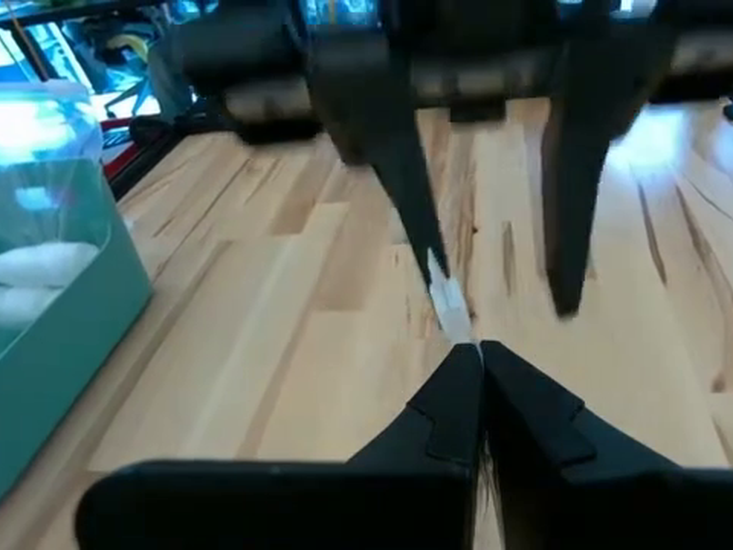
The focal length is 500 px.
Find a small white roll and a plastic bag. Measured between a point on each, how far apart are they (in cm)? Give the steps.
Small white roll: at (49, 265), depth ≈ 38.9 cm
Plastic bag: at (14, 182), depth ≈ 38.4 cm
Gap across the image ≈ 6.9 cm
Depth gap = 38.9 - 38.4 = 0.5 cm
Straight-line distance = √(gap across the image² + depth gap²) = √(6.9² + 0.5²) = 6.9 cm
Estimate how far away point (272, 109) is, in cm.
17.0
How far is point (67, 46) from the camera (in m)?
3.060
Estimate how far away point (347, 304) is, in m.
0.392
